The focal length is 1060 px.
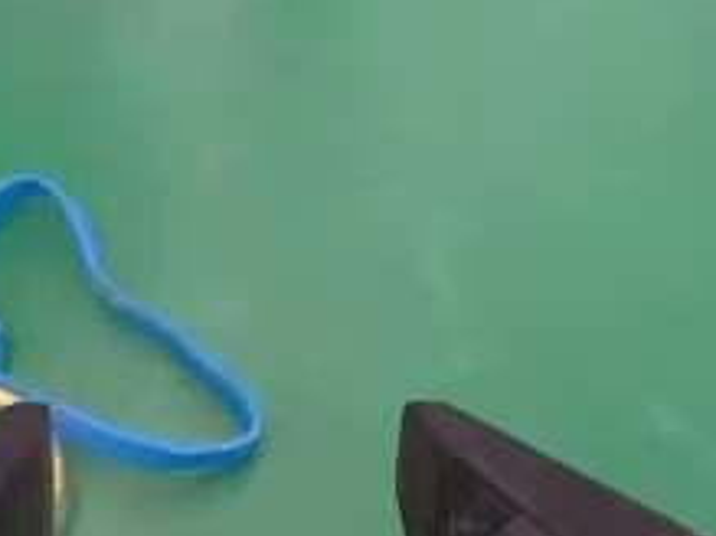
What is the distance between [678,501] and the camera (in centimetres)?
17.7

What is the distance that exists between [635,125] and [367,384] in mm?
83

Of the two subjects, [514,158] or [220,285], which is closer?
[220,285]

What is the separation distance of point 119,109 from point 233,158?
0.090ft

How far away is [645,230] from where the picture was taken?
210 mm

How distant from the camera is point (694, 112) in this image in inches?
9.07

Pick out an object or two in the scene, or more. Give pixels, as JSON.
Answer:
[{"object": "blue band", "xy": [93, 341]}]

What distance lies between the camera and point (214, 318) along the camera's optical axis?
18.7 cm

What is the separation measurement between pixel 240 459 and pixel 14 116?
91 mm

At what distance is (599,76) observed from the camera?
0.234 metres

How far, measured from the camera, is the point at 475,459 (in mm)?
93

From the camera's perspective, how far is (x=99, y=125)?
0.699 feet

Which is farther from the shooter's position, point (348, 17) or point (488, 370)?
point (348, 17)

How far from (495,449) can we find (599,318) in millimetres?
104

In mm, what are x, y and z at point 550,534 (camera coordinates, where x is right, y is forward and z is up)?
(13, 80, -19)

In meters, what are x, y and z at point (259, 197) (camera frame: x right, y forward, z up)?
(-0.020, 0.205, 0.014)

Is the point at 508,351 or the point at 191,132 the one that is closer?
the point at 508,351

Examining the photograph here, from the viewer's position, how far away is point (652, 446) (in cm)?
18.2
